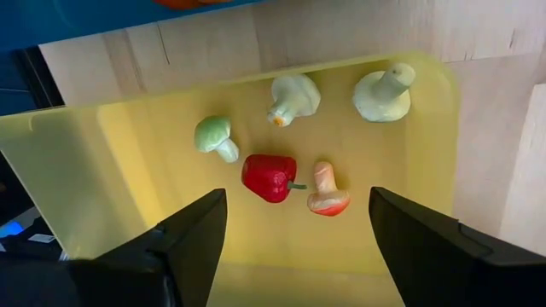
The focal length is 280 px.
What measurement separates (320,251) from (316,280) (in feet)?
0.09

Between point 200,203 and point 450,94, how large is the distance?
0.468ft

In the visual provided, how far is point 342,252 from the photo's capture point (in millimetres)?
220

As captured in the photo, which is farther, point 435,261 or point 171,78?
point 171,78

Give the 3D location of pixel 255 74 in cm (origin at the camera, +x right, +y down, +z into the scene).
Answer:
(-1.1, -5.1, 17.9)

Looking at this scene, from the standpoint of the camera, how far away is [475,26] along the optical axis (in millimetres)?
134

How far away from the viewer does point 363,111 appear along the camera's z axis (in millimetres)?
150

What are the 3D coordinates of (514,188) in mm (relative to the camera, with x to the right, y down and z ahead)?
(139, 20, 157)

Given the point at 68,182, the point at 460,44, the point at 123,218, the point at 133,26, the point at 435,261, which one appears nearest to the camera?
the point at 435,261

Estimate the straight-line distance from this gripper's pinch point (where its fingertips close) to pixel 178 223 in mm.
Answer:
51

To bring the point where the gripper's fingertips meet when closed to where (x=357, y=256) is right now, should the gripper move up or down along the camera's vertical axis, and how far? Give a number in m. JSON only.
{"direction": "down", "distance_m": 0.063}

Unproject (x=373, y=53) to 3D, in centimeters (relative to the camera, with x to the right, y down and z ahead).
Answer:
(5.6, -5.6, 15.4)

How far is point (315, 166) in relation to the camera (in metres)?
0.19

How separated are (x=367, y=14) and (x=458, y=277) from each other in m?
0.13

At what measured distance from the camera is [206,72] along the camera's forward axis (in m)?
0.19

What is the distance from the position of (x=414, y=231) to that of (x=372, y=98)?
0.281 ft

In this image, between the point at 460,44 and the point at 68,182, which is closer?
the point at 460,44

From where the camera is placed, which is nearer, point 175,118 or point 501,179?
point 501,179

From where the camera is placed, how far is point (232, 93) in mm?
189

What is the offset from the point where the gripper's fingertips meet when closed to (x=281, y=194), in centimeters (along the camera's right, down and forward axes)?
(-0.5, 0.9, 7.6)

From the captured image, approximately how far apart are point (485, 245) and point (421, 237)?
1.5 centimetres

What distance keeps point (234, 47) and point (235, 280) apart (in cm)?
19.7

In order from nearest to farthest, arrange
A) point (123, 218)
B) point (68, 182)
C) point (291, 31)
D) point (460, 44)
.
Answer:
point (460, 44), point (291, 31), point (68, 182), point (123, 218)

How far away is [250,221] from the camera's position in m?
0.23

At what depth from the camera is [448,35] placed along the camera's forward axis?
139 mm

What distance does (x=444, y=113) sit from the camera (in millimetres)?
154

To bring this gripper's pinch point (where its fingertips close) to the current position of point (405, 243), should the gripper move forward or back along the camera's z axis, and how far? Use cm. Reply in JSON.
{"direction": "back", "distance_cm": 2.7}
